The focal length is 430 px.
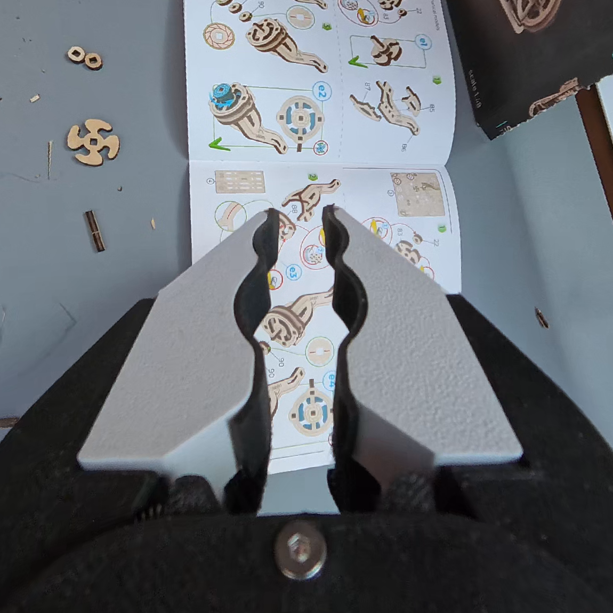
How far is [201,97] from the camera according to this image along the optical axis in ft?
0.627

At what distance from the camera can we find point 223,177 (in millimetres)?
204

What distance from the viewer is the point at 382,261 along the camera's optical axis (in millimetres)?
106

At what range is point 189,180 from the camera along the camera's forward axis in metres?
0.205

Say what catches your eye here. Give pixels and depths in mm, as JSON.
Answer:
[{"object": "open instruction booklet", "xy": [311, 49], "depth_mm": 203}, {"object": "short dark peg", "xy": [95, 231], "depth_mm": 192}]

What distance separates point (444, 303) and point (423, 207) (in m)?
0.147

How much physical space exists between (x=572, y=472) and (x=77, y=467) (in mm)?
72

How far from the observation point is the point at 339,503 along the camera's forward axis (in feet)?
0.740

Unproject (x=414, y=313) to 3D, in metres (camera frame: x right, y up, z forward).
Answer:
(0.023, -0.001, 0.091)

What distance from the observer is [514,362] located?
0.266 feet

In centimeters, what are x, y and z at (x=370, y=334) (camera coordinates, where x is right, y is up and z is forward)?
(1.3, -0.5, 8.7)

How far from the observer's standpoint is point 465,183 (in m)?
0.241

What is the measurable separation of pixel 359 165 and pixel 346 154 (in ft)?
0.033

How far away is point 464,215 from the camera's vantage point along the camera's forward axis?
0.241 metres

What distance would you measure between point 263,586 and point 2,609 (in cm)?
2.8
